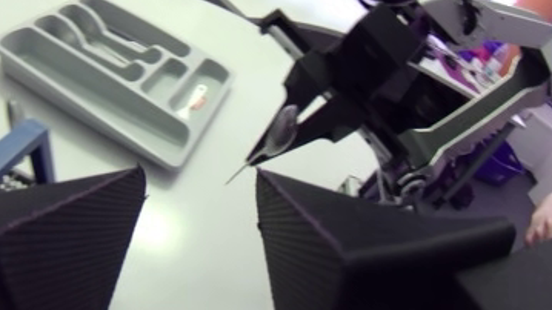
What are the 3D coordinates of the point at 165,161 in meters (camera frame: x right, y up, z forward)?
(-0.142, -0.012, 0.438)

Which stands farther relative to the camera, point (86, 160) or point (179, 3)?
point (179, 3)

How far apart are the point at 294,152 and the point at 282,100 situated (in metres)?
0.154

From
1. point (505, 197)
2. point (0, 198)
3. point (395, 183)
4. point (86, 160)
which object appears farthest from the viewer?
point (505, 197)

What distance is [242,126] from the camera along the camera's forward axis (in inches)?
23.88

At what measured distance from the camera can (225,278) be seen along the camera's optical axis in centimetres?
40.5

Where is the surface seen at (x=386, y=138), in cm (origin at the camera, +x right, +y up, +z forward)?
(8.9, 1.0, 27.0)

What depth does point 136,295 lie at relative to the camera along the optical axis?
13.36 inches

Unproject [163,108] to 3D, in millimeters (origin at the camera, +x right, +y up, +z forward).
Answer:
(-165, 67, 491)

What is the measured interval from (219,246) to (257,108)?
1.028 feet

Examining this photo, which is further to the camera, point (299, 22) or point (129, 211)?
point (299, 22)

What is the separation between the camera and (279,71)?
79.9 cm

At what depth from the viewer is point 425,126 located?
1.972m

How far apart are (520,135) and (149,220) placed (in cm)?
353.3

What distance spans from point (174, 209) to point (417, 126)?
74.59 inches

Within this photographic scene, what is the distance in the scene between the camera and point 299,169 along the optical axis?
0.596 m

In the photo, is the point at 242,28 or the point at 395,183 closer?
the point at 395,183

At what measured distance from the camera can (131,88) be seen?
0.477 meters

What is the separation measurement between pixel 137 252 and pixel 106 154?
0.494 feet

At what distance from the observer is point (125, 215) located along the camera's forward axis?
9.8cm

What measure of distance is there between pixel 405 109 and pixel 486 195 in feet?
3.646

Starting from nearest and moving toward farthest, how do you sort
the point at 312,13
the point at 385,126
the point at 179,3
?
the point at 385,126, the point at 179,3, the point at 312,13

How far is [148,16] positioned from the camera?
721mm
